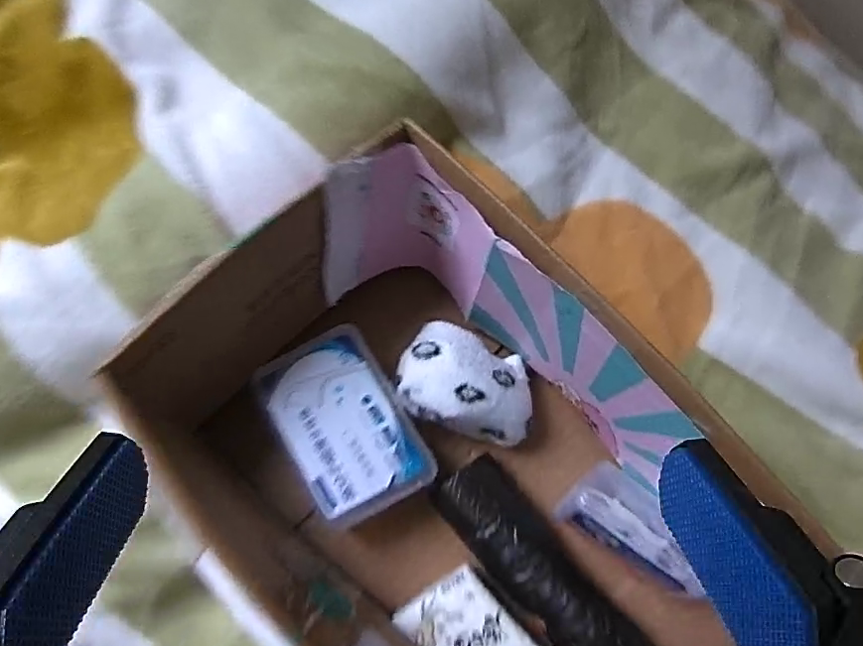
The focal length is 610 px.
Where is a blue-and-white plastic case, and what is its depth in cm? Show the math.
Pixel: (344, 430)
Edge pixels: (299, 347), (387, 509)
Size in pixels = √((387 − 299)² + (509 − 347)²) = 184 px
Real size ≈ 8.8 cm
Distance = focal length × real size / size in pixels = 610 × 8.8 / 184 = 29.2 cm
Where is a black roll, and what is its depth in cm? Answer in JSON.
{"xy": [545, 581], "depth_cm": 25.6}
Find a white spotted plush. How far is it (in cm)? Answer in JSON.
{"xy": [466, 388], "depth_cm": 27.6}
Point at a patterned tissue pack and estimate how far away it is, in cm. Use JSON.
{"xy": [470, 639], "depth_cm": 24.5}
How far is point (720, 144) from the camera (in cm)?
36.6
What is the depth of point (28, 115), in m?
0.33
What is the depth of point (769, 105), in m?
0.38
